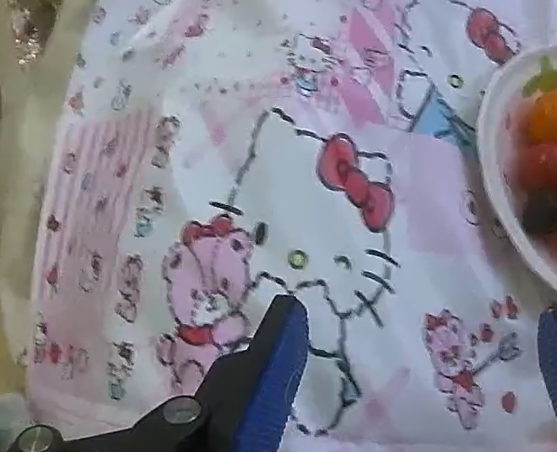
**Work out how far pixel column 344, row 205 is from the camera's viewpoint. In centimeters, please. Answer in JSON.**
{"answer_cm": 22.7}

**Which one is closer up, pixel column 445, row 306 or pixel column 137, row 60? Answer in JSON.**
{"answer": "pixel column 445, row 306"}

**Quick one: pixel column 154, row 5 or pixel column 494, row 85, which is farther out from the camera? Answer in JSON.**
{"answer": "pixel column 154, row 5"}

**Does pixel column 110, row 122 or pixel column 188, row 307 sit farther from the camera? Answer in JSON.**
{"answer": "pixel column 110, row 122"}

